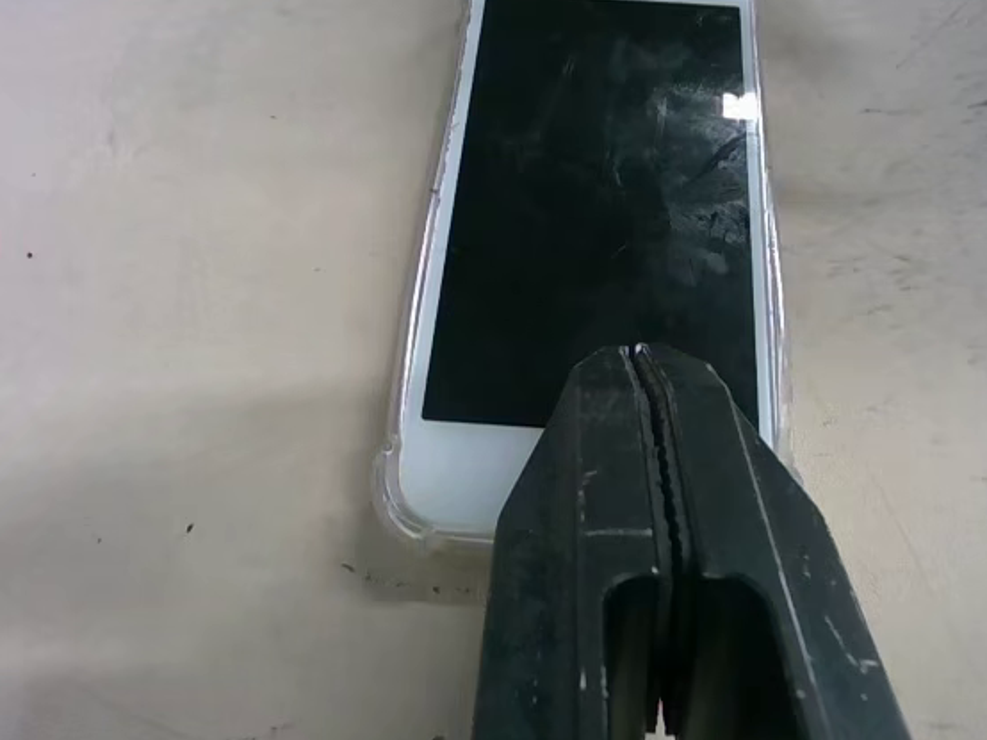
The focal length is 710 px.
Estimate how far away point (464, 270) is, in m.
0.112
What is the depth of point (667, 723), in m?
0.064
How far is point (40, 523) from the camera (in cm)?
10.3
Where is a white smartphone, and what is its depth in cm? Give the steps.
Pixel: (601, 214)
Edge pixels: (426, 235), (775, 255)
Size in pixels = sqrt((775 - 426)^2 + (255 - 235)^2) = 350 px
Physical size: about 5.8 cm
Depth = focal length * physical size / size in pixels = 710 * 5.8 / 350 = 11.8 cm
